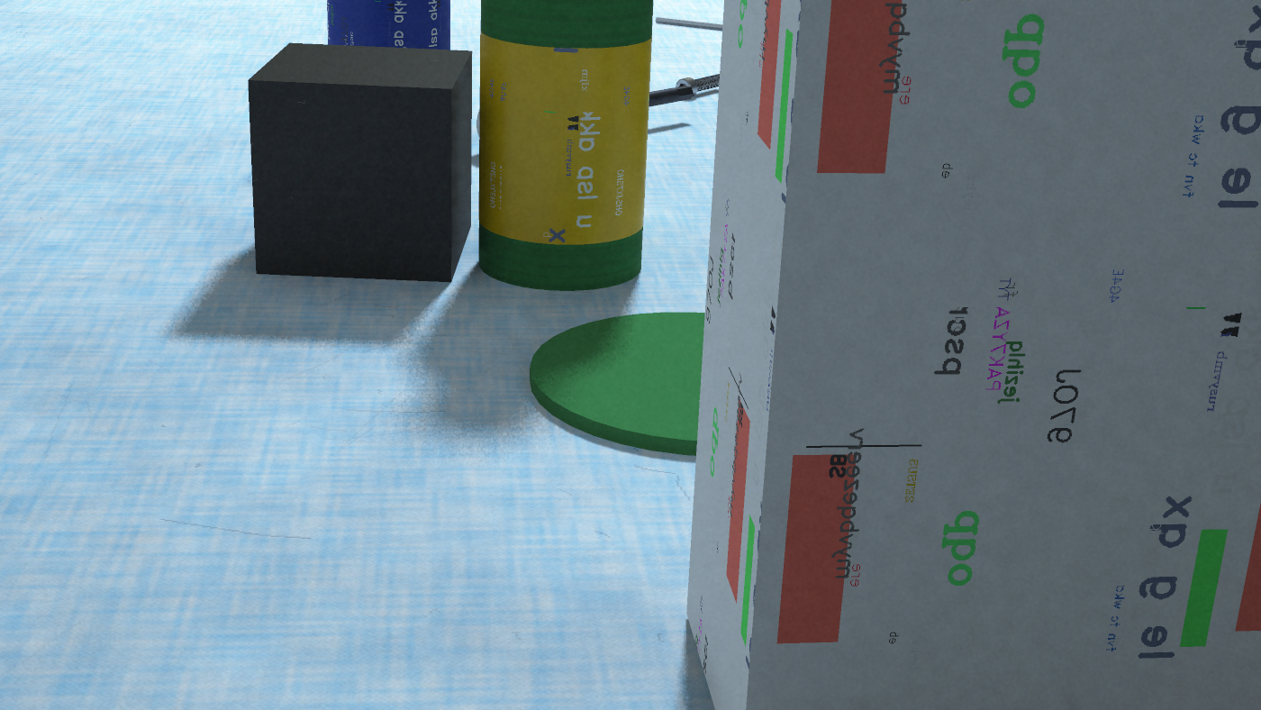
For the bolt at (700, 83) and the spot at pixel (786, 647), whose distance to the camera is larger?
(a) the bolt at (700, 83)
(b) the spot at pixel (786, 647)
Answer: (a) the bolt at (700, 83)
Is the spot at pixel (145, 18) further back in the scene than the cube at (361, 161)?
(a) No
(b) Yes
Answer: (b) Yes
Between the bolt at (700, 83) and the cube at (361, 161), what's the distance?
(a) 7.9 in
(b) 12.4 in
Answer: (b) 12.4 in
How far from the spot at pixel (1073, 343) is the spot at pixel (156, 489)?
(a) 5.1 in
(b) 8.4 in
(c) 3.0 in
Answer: (b) 8.4 in
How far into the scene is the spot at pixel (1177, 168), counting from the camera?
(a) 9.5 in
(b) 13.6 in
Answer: (a) 9.5 in
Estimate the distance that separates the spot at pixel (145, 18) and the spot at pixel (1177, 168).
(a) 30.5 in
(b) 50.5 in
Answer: (a) 30.5 in
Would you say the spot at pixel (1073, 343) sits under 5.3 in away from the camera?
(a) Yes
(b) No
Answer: (b) No
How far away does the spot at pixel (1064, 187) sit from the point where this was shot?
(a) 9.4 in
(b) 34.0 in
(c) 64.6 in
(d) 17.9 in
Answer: (a) 9.4 in
